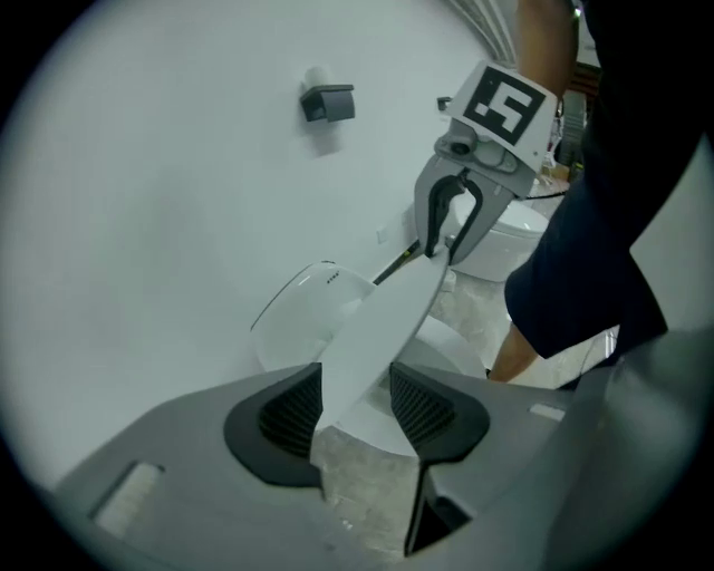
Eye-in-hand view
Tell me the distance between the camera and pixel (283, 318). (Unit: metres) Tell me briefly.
Looks like 0.407 m.
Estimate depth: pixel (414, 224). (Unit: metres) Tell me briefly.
Depth: 1.207 m.
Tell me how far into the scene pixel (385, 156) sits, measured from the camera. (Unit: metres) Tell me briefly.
Around 0.767 m.
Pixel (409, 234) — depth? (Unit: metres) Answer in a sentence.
It's about 1.215 m away.
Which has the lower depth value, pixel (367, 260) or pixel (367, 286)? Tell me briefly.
Should be pixel (367, 286).
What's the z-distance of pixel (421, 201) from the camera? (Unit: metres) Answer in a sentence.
It's 0.185 m away.
